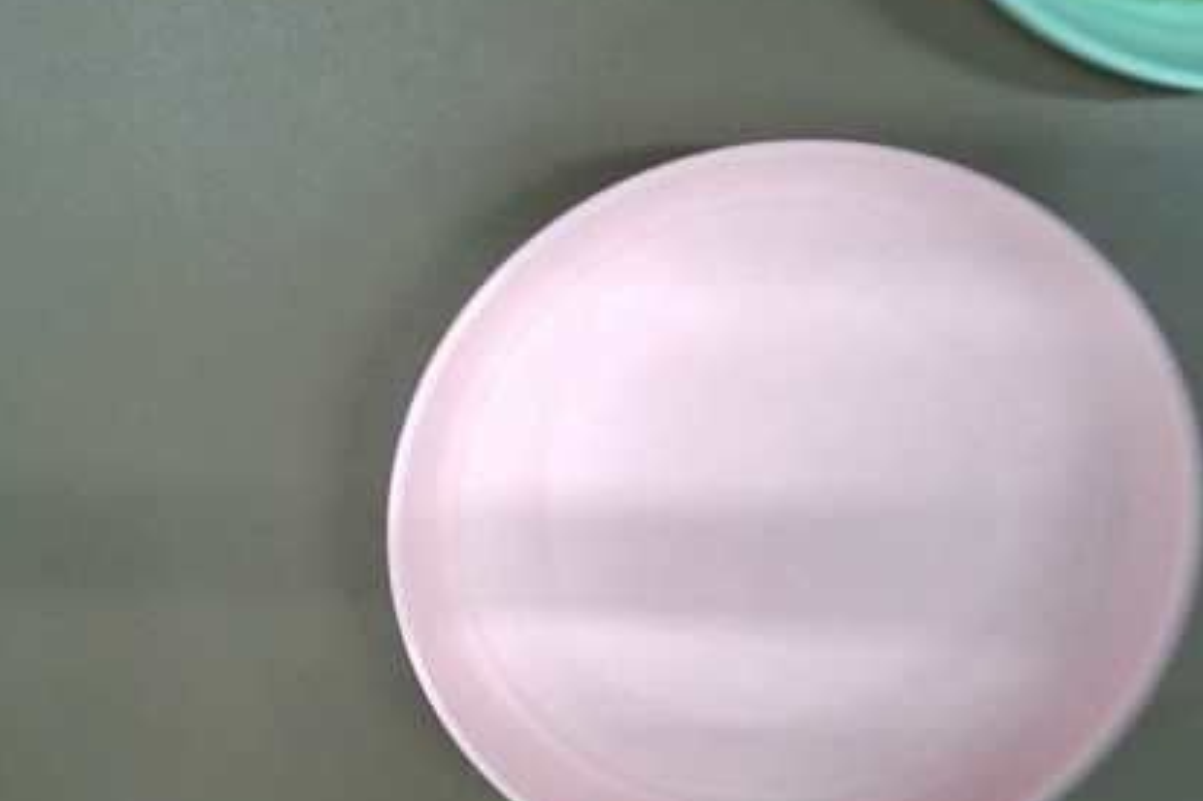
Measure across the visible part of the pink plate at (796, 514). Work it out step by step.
True span: about 20.5 cm
Edges: (391, 591), (1199, 442)
Apparent span = sqrt((1199 - 391)^2 + (591 - 442)^2) = 822 px
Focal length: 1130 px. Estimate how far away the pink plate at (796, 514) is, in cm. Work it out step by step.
Depth = focal length * true span / apparent span = 1130 * 20.5 / 822 = 28.2 cm
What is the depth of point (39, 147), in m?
0.280
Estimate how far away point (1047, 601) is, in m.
0.306
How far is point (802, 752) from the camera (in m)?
0.321
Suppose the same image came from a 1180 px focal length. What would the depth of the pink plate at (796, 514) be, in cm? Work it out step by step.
Depth = focal length * true span / apparent span = 1180 * 20.5 / 822 = 29.4 cm
